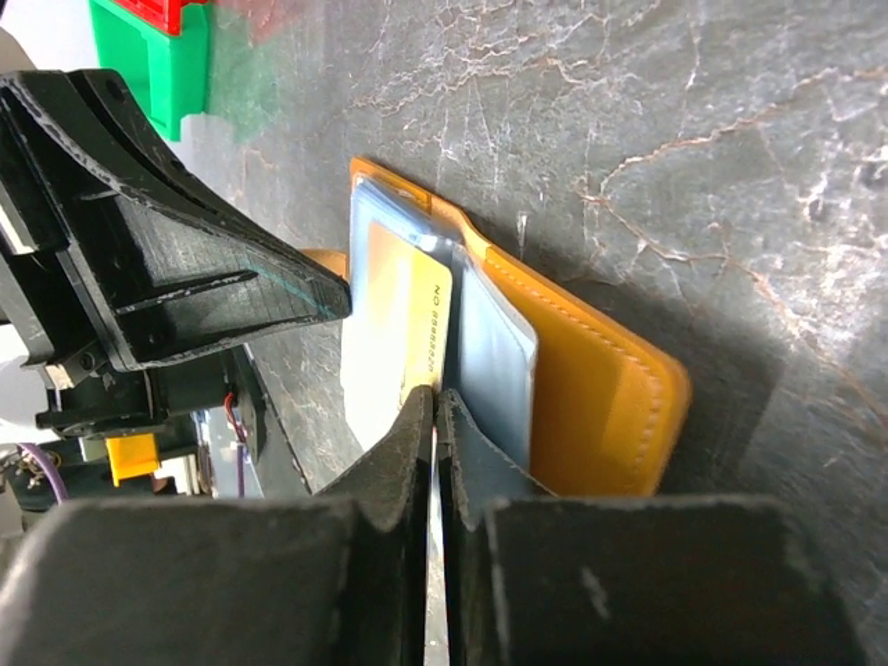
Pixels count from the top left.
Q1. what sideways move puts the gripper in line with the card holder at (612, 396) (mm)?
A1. right 33

